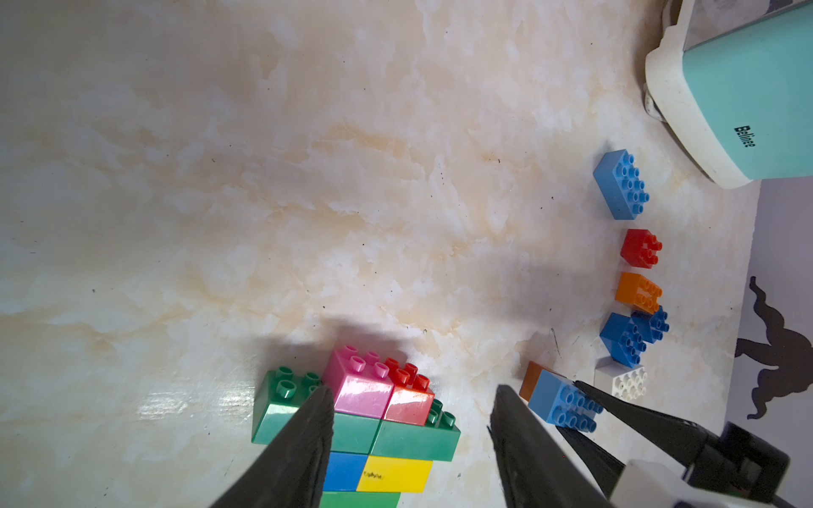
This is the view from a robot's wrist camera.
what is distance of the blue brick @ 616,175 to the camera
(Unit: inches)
Its depth is about 10.9 in.
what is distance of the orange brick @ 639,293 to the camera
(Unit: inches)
Its depth is about 12.3 in.
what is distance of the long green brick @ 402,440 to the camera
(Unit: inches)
Its depth is about 6.6 in.
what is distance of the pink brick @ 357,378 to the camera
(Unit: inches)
Its depth is about 6.0 in.
